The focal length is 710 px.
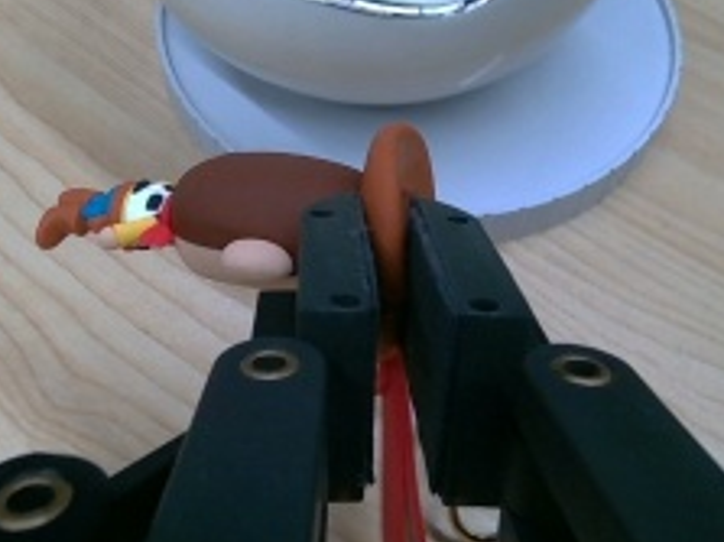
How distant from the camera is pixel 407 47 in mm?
152

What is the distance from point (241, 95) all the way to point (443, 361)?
0.15 meters

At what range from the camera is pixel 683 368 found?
186 millimetres

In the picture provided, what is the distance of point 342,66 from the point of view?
0.16 meters

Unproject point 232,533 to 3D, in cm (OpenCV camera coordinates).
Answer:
(-1.0, 1.9, 5.2)

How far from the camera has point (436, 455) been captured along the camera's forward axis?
83 mm

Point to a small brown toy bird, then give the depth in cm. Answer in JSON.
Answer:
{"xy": [241, 212], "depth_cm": 11.7}

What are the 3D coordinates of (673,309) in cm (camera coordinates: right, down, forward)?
(8.3, 1.0, 19.4)

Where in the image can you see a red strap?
[397,491]

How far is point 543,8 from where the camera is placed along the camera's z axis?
0.15m

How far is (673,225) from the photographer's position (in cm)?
20.8

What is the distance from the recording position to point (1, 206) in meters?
0.20

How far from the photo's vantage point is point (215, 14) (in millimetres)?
155

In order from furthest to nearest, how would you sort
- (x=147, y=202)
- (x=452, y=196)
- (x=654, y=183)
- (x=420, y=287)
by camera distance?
(x=654, y=183), (x=452, y=196), (x=147, y=202), (x=420, y=287)

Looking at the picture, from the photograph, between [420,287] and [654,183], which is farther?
[654,183]

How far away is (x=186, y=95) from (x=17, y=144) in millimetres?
55

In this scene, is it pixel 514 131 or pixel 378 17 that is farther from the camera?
pixel 514 131

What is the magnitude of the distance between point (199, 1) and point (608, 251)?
12.8 centimetres
